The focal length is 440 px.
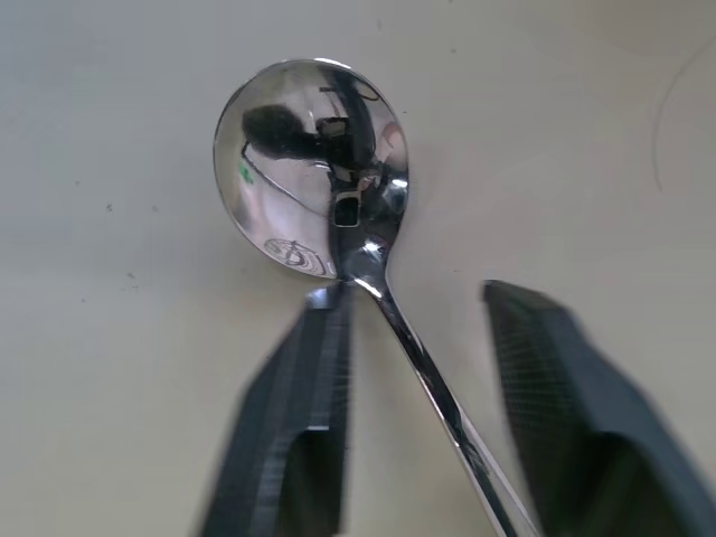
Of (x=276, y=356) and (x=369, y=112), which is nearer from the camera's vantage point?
(x=276, y=356)

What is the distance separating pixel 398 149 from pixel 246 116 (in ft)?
0.12

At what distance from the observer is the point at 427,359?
102 mm

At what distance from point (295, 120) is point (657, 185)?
100 millimetres

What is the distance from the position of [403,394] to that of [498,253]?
0.04 metres

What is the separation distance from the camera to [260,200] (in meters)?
0.10

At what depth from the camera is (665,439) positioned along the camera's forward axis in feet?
0.20

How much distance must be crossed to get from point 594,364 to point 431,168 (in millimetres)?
66

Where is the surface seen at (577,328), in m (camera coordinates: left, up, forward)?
(-0.037, -0.010, 0.073)

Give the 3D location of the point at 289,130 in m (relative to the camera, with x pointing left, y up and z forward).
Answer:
(0.014, 0.030, 0.097)

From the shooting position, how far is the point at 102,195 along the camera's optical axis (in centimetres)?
11.1

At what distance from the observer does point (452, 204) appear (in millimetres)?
115

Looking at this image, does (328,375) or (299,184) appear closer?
(328,375)

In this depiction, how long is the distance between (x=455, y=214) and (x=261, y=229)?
50 millimetres

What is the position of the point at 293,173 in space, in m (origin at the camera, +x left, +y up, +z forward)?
(0.013, 0.021, 0.100)

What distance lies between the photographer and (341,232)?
0.10 m

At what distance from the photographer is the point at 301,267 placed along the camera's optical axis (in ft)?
0.34

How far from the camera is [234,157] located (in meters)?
0.10

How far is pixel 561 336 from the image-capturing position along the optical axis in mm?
72

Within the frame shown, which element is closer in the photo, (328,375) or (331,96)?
(328,375)

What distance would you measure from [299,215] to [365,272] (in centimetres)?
2.1
